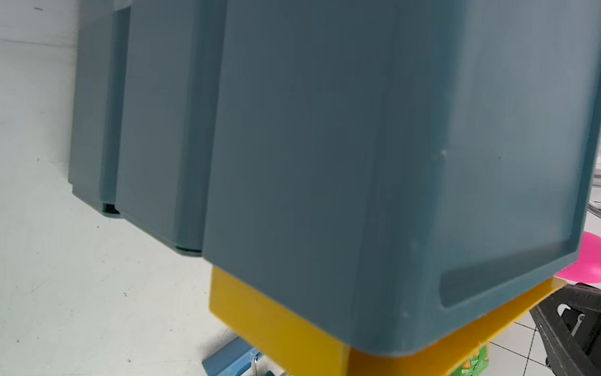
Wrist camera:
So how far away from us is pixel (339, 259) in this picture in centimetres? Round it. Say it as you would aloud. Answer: Six centimetres
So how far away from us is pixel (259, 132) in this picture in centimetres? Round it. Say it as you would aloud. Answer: Nine centimetres
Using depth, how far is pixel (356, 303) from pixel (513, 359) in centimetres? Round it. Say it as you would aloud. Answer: Eighty-seven centimetres
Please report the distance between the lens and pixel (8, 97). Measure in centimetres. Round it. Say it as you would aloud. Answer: Twenty-one centimetres
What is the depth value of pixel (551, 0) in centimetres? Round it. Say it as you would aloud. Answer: Nine centimetres
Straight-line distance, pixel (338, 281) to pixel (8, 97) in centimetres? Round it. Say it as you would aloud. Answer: Twenty-two centimetres
